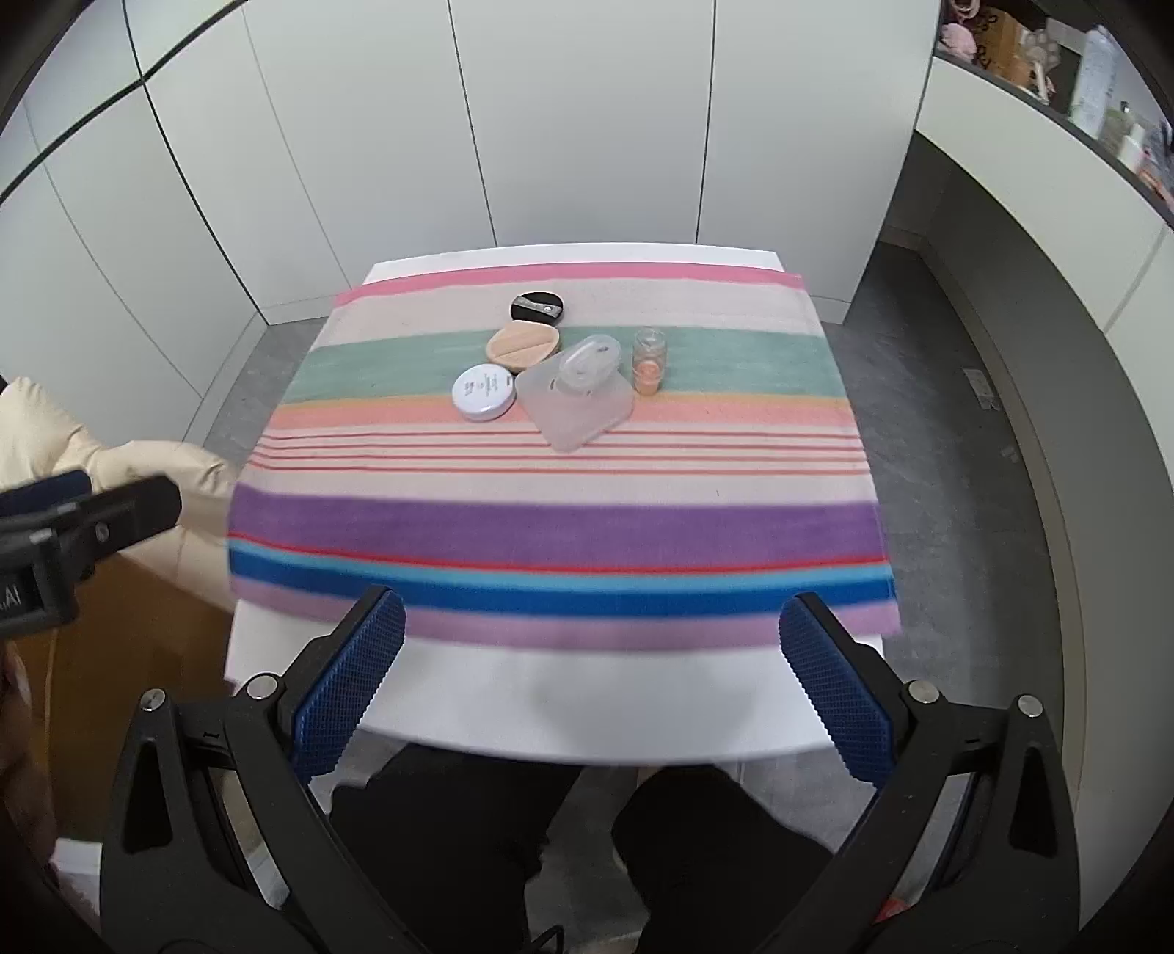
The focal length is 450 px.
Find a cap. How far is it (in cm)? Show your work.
Position in the image: (576, 401)
Endpoints: (531, 420), (620, 372)
Size in pixels = √((620 − 531)² + (420 − 372)²) = 101 px
Real size ≈ 8.3 cm
Depth = focal length × real size ÷ size in pixels = 450 × 8.3 ÷ 101 = 37.0 cm
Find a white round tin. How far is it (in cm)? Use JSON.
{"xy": [480, 390], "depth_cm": 38.2}
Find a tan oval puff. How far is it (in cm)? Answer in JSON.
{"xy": [522, 345], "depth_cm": 40.7}
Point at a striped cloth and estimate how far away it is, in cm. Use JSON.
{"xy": [558, 528], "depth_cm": 33.3}
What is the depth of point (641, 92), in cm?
62.5
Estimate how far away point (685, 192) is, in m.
0.81
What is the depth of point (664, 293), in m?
0.46
